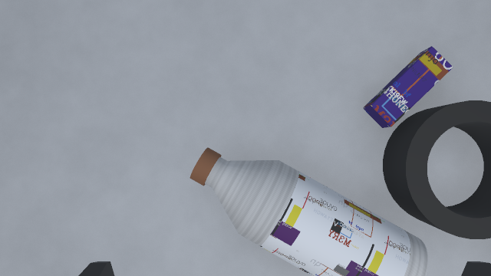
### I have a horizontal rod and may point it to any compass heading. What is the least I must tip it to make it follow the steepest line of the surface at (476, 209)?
around 90 deg

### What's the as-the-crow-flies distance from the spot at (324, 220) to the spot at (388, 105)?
around 0.120 metres

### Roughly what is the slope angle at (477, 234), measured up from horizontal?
around 0 deg

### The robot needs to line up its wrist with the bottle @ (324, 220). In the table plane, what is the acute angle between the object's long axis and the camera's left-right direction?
around 29 deg

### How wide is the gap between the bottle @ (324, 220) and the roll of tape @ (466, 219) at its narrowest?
around 0.015 metres

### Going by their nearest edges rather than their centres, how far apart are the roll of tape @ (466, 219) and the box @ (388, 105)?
around 0.009 metres

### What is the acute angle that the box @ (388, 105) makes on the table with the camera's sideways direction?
around 44 deg

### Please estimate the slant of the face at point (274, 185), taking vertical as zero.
around 61 deg

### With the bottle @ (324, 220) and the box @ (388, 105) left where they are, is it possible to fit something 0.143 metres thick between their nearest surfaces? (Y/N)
N

